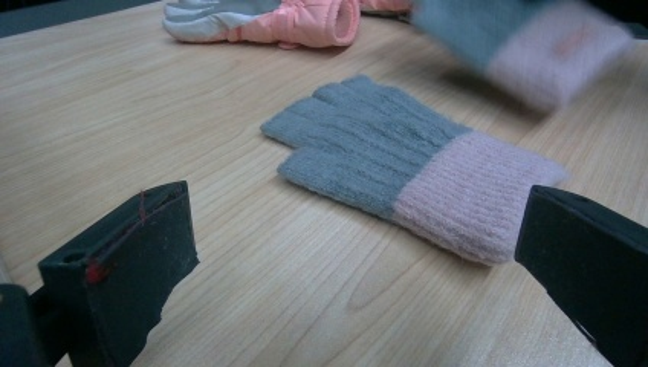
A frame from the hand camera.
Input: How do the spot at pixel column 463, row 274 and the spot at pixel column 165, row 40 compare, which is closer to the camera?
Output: The spot at pixel column 463, row 274.
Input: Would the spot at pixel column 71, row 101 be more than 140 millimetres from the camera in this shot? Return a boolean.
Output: True
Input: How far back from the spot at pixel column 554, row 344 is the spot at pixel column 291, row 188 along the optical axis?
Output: 60 millimetres.
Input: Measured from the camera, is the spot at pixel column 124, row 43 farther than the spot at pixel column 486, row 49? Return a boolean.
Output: True
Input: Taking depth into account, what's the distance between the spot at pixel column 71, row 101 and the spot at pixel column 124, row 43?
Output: 120 millimetres.
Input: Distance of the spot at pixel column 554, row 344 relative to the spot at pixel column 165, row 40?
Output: 396 millimetres.
